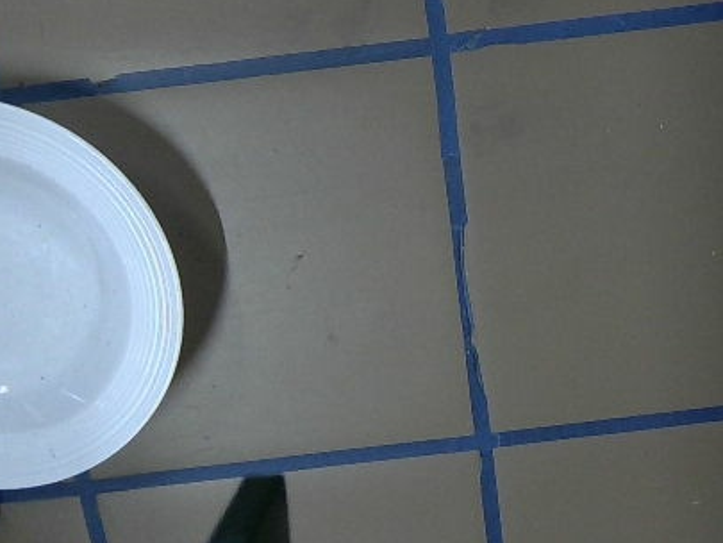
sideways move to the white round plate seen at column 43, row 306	left: 25.8 cm
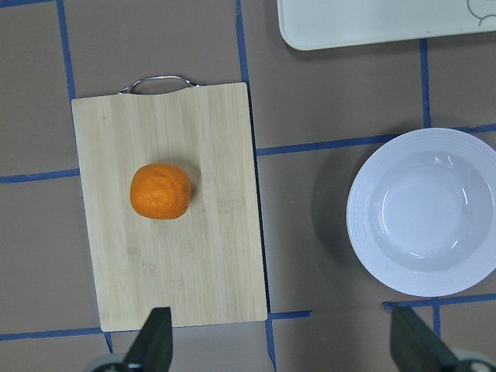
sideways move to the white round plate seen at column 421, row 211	right: 22.3 cm
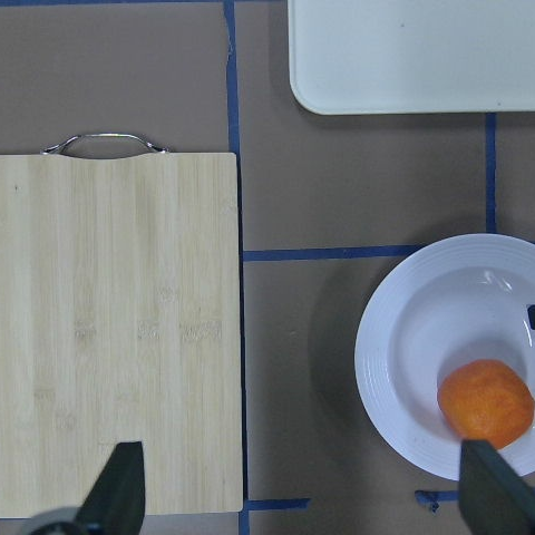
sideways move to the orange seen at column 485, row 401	right: 18.0 cm
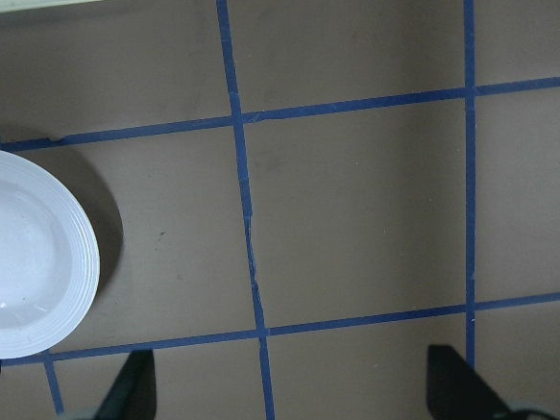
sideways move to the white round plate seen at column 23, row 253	left: 25.8 cm
